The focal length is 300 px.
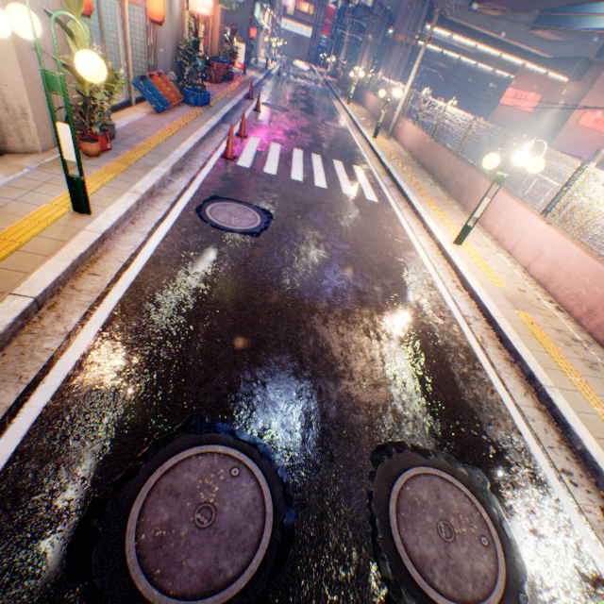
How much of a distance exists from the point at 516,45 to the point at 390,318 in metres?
33.5

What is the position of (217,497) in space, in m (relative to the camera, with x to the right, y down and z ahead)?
(-0.67, 1.55, 2.39)

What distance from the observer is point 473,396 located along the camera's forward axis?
12.9 ft

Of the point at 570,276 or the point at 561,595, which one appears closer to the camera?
the point at 561,595

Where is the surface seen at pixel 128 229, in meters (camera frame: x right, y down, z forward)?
(-2.67, -1.12, 4.66)

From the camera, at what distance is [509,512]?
2.91 meters

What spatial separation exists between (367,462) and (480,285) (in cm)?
460

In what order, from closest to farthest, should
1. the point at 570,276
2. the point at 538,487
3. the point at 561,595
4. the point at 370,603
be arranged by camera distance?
the point at 370,603
the point at 561,595
the point at 538,487
the point at 570,276

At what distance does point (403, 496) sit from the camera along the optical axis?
277 centimetres

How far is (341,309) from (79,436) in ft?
11.0

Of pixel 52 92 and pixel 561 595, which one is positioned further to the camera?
pixel 52 92

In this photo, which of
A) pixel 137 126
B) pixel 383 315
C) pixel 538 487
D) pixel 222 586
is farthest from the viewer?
pixel 137 126

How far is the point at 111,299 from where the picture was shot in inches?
141

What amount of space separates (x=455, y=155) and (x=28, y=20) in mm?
11246

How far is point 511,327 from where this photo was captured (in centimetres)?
505

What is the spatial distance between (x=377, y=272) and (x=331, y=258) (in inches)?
35.5

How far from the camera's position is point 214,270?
14.8 ft

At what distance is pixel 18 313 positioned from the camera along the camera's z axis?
290 cm

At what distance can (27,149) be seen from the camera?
5.17 metres

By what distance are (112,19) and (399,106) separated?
39.8 feet

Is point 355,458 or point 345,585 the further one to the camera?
point 355,458

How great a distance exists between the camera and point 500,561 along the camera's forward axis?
2.58 m

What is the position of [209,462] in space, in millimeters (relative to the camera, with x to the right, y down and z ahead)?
(-781, 1365, 2562)
